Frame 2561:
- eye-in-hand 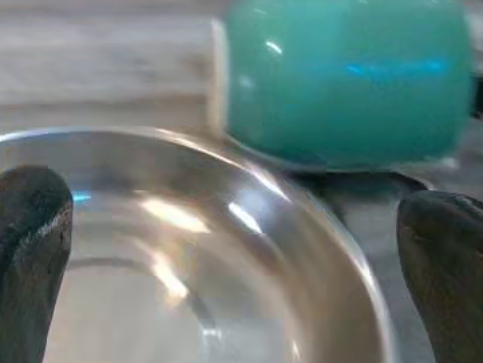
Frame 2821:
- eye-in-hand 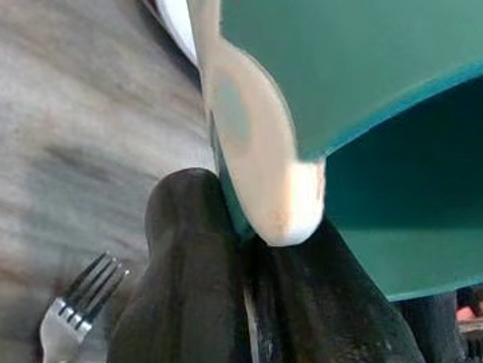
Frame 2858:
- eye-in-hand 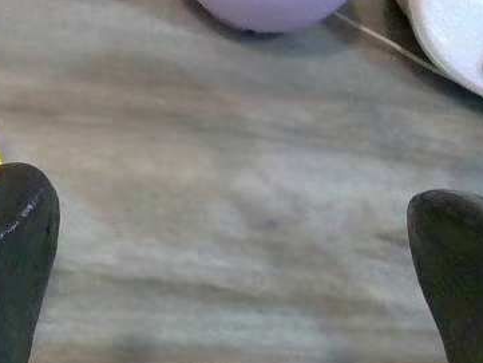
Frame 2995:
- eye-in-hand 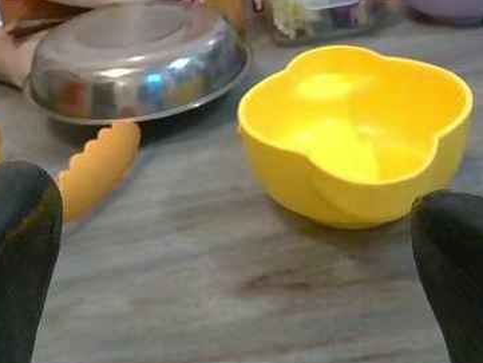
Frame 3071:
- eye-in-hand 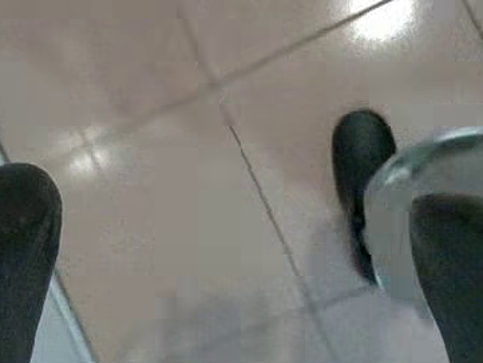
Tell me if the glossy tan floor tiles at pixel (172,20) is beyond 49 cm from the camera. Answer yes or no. Yes
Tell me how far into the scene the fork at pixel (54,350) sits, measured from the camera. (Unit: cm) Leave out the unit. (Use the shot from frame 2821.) 23.9
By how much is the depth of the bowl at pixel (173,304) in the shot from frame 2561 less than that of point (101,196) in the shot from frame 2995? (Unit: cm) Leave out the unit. 11.0
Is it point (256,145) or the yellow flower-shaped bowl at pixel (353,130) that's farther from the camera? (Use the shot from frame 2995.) yellow flower-shaped bowl at pixel (353,130)
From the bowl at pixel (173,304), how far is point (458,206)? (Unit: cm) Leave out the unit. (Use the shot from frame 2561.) 12.1
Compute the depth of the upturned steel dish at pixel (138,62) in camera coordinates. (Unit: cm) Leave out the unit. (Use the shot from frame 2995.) 35.9
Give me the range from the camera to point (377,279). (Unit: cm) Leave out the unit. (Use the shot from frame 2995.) 23.4
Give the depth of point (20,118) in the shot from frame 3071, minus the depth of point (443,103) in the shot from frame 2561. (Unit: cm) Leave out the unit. 48.4
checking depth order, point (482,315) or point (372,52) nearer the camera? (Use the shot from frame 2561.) point (482,315)
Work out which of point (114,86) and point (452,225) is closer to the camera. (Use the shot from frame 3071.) point (452,225)
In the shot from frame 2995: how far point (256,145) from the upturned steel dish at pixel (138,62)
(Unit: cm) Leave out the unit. 15.4
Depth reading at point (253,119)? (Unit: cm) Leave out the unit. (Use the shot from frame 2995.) 27.4
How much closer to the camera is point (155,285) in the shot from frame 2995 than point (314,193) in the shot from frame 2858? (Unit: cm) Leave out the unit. 6.3
